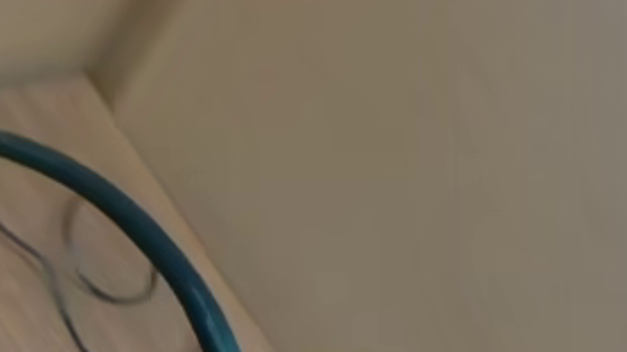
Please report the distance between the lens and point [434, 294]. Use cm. 69.1 centimetres
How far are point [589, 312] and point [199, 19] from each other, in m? 0.476 metres
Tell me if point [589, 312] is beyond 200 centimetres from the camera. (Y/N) N
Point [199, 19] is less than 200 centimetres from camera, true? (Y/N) Y
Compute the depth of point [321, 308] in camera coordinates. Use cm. 77.1 centimetres
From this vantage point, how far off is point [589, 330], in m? 0.615 metres
